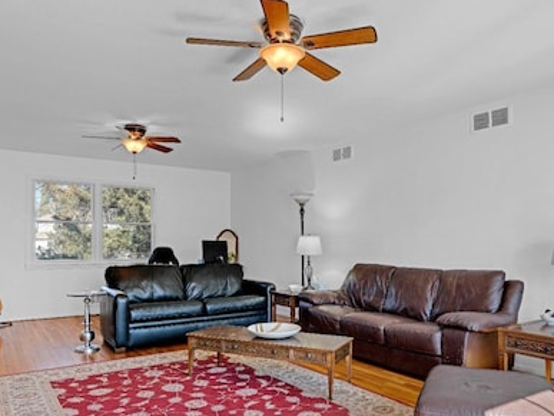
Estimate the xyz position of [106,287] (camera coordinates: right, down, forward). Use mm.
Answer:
(-2036, 964, 5267)

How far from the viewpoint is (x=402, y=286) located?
15.0 feet

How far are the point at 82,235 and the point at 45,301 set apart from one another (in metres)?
1.19

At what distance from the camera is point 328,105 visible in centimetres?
459

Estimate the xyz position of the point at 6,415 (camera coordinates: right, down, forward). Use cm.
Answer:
(-186, 143, 298)

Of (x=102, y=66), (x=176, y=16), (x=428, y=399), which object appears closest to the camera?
(x=428, y=399)

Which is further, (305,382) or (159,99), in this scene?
(159,99)

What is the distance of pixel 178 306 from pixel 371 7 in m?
3.80

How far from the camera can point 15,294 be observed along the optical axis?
6.70 m

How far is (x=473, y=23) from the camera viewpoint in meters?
2.85

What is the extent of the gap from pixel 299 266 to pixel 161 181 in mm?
3099

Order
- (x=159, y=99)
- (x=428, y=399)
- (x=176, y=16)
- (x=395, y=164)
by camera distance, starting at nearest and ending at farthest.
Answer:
1. (x=428, y=399)
2. (x=176, y=16)
3. (x=159, y=99)
4. (x=395, y=164)

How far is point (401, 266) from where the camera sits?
207 inches

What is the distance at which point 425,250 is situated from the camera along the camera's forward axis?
5.01m

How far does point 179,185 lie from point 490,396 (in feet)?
23.0

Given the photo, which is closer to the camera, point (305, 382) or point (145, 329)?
point (305, 382)

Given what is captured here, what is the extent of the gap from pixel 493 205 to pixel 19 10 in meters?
4.23

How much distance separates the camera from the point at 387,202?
552cm

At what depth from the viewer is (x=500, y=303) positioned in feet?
12.7

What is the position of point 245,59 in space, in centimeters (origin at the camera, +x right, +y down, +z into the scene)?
(-24, -112, 348)

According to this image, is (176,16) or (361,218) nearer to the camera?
(176,16)

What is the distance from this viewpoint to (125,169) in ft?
25.5

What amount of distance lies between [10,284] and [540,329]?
6946 mm
